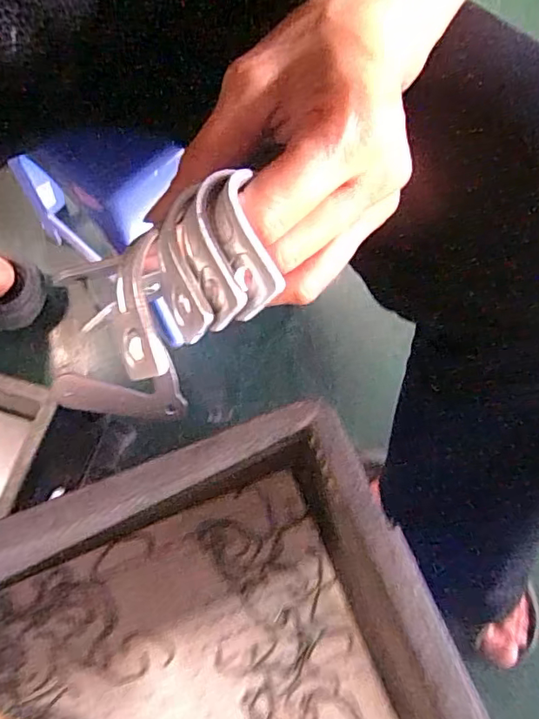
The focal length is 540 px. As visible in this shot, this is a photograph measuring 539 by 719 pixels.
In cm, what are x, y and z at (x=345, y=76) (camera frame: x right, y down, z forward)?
(2.3, -8.4, 16.0)

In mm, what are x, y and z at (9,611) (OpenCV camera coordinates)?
(-164, 159, 339)

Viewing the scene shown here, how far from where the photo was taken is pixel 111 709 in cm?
32.4

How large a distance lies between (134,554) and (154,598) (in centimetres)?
3.0

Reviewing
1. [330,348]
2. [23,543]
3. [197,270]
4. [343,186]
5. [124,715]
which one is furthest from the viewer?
[330,348]

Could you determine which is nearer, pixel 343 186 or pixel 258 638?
pixel 343 186

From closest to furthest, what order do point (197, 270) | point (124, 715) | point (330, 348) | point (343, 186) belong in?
point (197, 270) < point (343, 186) < point (124, 715) < point (330, 348)

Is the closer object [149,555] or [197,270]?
[197,270]

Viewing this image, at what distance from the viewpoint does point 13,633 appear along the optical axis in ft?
1.104

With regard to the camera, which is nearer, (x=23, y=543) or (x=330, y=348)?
(x=23, y=543)

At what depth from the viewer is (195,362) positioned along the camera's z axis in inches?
26.03

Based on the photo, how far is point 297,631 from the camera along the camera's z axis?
331 millimetres

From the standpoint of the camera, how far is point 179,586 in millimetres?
342

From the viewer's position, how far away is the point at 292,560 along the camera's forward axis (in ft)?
1.121

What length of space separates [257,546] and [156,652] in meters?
0.088

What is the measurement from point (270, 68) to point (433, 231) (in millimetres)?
160

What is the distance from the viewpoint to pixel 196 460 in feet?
0.838

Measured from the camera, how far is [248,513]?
35.2cm

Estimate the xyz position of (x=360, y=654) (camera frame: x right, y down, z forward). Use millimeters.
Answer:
(55, 177, 323)

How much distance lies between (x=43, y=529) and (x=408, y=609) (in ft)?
0.551

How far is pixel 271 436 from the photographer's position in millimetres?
257

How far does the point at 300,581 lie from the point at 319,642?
36 mm

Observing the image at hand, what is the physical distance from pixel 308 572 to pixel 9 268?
53.2cm
